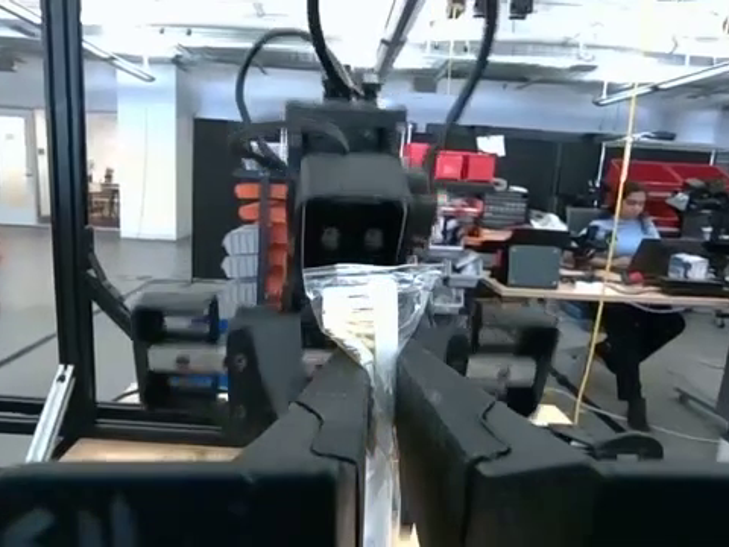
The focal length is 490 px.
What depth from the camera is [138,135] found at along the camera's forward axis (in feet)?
16.526

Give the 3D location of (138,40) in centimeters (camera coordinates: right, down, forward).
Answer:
(-218.8, -226.3, 458.5)

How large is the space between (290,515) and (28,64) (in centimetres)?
596.6

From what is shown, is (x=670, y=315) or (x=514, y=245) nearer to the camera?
(x=514, y=245)

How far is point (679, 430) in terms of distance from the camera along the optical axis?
2.616 meters

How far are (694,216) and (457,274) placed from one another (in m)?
1.075

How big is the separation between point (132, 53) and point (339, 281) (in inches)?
221.06

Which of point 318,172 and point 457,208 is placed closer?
point 318,172

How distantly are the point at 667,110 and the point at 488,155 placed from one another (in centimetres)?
366.0

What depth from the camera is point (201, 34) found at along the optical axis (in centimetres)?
457.2

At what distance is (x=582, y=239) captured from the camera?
8.946 feet

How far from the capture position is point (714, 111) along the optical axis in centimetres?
482.2

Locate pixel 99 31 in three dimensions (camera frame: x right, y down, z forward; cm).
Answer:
(-256.6, -234.8, 454.1)

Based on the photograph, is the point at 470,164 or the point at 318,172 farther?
the point at 470,164

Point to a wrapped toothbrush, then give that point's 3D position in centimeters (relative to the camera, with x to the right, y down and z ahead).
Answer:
(368, 353), at (0.1, 1.5, 9.6)

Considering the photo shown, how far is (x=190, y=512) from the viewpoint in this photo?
1.35 inches

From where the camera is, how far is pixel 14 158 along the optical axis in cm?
468.8

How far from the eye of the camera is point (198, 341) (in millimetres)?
222
